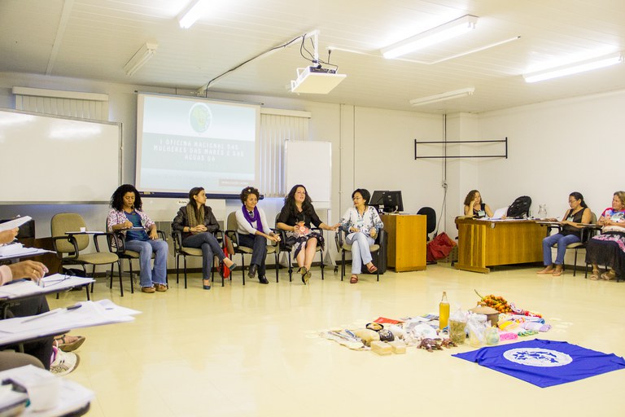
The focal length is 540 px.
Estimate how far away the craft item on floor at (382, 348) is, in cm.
361.5
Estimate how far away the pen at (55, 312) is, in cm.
170.5
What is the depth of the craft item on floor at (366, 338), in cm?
382.2
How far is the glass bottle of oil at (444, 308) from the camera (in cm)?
410.2
